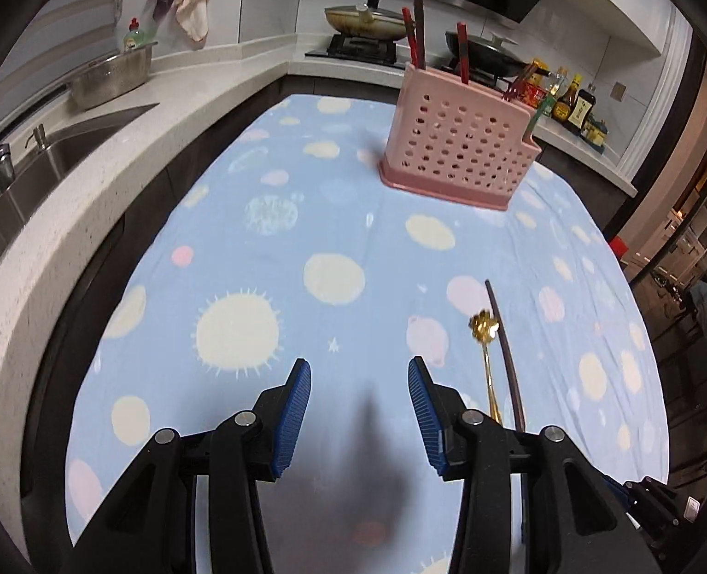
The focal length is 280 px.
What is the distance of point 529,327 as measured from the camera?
22.9cm

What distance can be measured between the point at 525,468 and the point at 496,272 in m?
0.235

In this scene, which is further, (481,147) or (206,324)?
(481,147)

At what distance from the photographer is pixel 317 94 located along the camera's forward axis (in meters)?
0.635

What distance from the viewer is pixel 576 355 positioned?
0.218 metres

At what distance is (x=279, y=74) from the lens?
1.751ft

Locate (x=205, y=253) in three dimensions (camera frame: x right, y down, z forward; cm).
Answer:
(-12.6, -2.8, 21.7)

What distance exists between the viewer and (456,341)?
20.9cm

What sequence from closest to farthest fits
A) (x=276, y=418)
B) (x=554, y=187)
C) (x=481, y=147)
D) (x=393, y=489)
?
(x=276, y=418)
(x=393, y=489)
(x=481, y=147)
(x=554, y=187)

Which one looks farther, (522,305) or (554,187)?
(554,187)

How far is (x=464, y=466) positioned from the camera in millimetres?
62

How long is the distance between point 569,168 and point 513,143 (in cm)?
73.3

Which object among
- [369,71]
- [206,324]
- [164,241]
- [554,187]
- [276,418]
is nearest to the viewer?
[276,418]

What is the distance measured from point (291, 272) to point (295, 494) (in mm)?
162

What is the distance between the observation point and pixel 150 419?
13.4 cm

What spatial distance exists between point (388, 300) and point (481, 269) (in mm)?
111

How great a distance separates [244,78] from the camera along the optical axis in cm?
39.4

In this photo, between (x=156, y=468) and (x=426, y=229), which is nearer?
(x=156, y=468)

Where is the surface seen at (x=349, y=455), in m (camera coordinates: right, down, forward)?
(-0.003, 0.102, 0.150)

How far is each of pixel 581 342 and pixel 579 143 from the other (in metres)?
0.951

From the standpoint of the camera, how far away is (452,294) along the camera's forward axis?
237 mm

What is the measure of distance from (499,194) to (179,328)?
382mm

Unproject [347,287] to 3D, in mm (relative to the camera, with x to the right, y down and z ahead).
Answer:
(-5, 1, 222)
